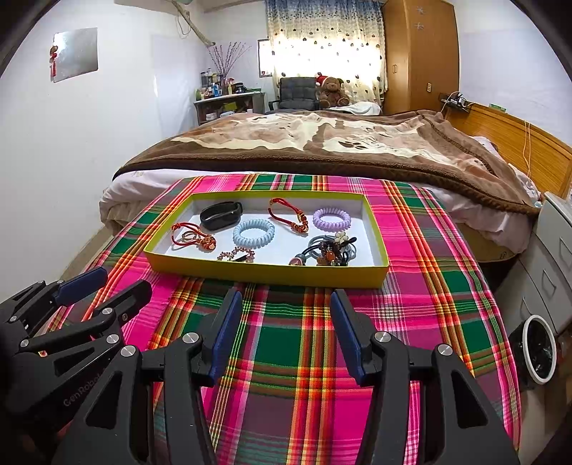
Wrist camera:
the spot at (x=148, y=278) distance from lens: 24 centimetres
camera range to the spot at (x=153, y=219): 35 centimetres
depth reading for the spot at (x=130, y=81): 106 centimetres
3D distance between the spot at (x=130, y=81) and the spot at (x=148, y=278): 187 centimetres
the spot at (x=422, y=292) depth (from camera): 20 centimetres
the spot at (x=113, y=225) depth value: 71 centimetres
